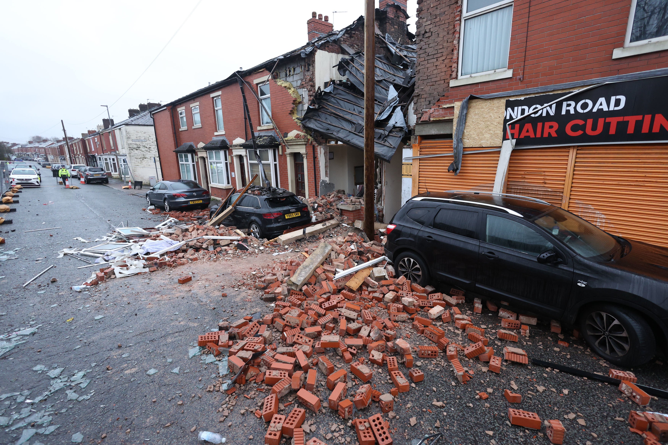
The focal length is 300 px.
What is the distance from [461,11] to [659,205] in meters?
5.58

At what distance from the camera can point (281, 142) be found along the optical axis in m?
13.8

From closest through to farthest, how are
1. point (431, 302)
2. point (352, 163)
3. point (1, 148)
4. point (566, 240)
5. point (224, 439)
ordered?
point (224, 439), point (566, 240), point (431, 302), point (352, 163), point (1, 148)

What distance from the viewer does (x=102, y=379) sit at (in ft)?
11.8

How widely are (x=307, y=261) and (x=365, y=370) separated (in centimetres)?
291

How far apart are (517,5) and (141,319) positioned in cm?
932

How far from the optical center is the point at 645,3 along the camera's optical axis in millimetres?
4988

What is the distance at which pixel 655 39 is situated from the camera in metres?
4.92

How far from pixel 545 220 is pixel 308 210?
691 cm

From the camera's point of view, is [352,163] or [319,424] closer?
[319,424]

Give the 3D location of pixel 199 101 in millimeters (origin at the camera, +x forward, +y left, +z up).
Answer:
(19219, 8618, 7791)

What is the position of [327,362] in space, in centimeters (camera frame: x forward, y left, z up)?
(355, 8, -167)

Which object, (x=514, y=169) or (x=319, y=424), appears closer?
(x=319, y=424)

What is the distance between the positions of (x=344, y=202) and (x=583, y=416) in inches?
350

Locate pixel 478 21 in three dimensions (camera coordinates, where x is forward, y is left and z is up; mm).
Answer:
(6797, -3269, 4567)

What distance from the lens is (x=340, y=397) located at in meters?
3.13

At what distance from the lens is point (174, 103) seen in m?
21.7

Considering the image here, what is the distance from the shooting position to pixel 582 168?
19.4 ft

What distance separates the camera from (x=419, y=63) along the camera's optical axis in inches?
309

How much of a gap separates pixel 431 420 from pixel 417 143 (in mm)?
6891

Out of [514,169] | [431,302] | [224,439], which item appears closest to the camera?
[224,439]

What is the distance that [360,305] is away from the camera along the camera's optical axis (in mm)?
4875

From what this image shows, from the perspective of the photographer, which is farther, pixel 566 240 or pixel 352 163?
pixel 352 163
